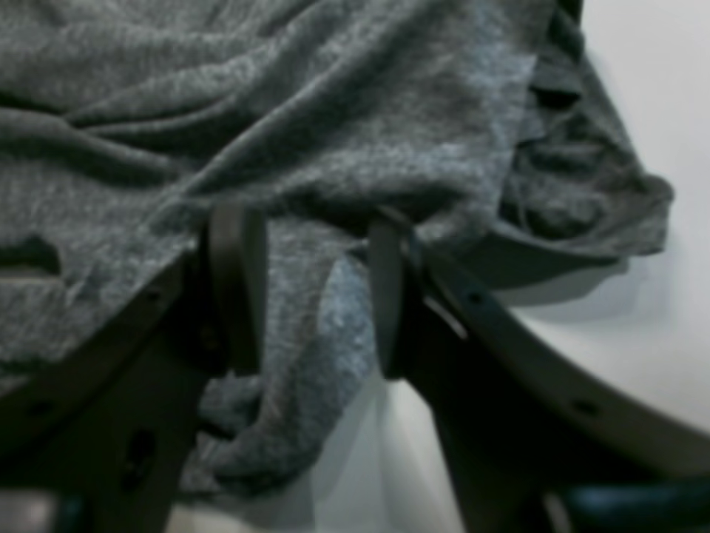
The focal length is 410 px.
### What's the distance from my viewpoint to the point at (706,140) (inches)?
I'd estimate 7.5 in.

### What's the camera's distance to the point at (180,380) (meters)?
Looks like 0.079 m.

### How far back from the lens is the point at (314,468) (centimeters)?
14.7 cm.

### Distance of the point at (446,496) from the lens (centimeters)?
Roughly 14.7 cm from the viewpoint.

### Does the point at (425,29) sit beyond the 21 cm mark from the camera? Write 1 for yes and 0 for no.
0

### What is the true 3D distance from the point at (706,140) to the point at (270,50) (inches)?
7.6 in or so.

